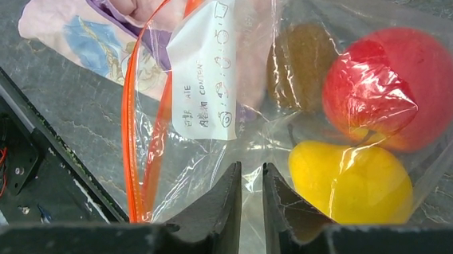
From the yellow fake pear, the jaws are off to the left as seen in the photo.
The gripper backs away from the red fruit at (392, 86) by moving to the left.
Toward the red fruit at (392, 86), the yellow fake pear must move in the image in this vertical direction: up.
